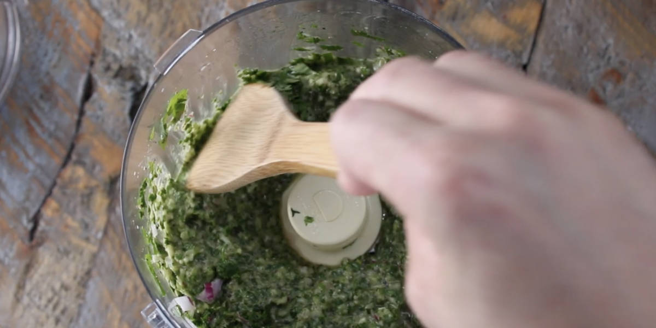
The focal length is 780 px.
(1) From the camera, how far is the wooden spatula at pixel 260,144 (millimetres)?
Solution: 416
